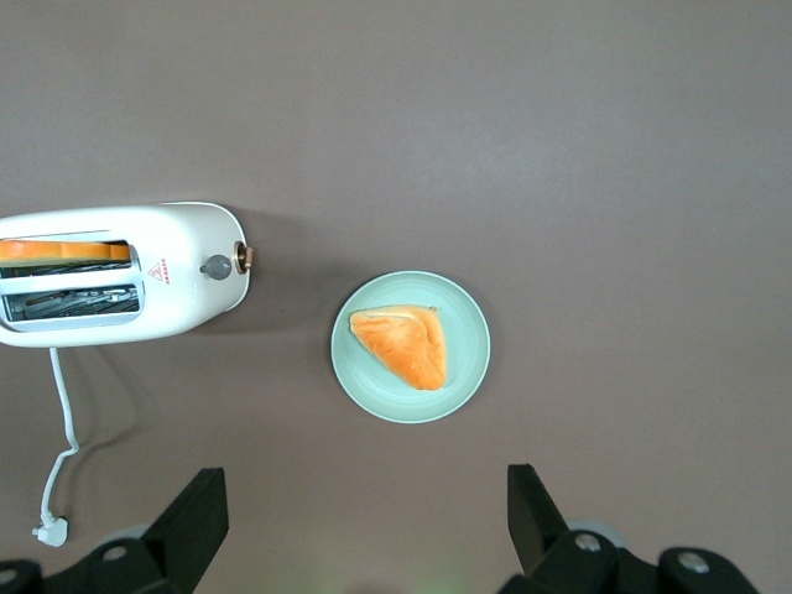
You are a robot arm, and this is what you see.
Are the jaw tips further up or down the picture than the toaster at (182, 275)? down
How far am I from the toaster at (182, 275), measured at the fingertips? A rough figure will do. ~14 in
